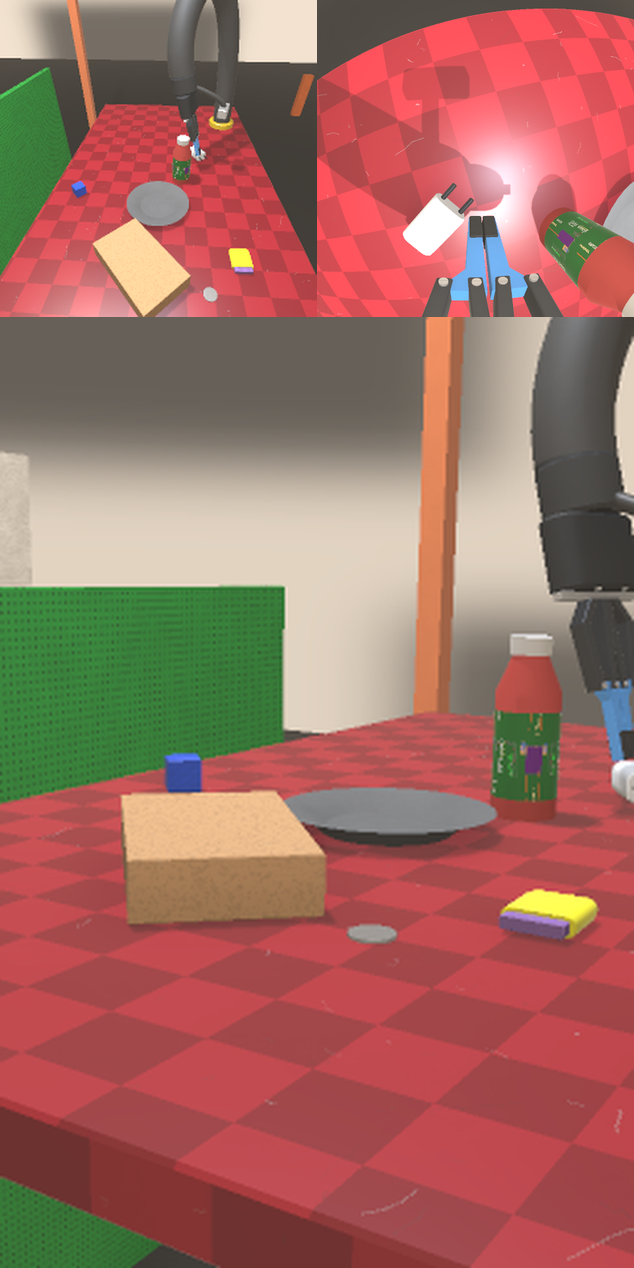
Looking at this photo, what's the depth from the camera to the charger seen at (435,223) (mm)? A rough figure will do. 137 millimetres
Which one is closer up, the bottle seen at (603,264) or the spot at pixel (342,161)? The bottle seen at (603,264)
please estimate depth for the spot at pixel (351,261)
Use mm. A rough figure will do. 159 millimetres
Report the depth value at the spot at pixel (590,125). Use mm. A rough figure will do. 167 millimetres
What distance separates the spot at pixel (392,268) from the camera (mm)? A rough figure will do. 161 millimetres
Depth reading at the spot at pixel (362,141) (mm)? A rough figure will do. 157 millimetres
